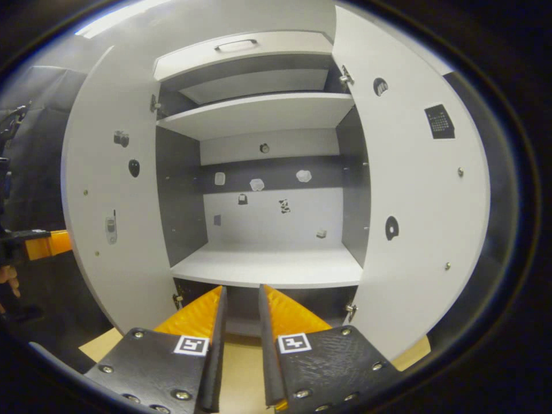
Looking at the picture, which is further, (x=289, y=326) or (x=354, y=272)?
(x=354, y=272)

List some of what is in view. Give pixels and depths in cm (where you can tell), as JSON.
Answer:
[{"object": "handle", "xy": [236, 43]}, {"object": "bare shelves", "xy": [268, 264], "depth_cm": 48.8}]

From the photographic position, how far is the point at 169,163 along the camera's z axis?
0.44 meters

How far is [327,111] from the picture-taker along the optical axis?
41.1 cm

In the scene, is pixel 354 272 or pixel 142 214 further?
pixel 354 272

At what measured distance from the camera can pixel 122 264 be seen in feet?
0.80

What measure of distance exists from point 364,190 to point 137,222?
20.12 inches

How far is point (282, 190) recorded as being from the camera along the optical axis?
644mm

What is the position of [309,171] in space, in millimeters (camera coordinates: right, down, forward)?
(119, -137, 620)

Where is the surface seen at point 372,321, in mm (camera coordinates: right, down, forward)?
(197, 235, 247)

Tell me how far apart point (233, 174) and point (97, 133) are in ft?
1.60

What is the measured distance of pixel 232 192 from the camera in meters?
0.66

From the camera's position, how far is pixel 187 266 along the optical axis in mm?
458

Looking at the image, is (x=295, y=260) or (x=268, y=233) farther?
(x=268, y=233)

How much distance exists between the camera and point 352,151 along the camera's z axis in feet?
1.48

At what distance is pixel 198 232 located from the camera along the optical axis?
60.6cm

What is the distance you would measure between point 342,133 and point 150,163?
1.764 ft

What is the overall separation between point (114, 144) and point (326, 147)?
23.87 inches
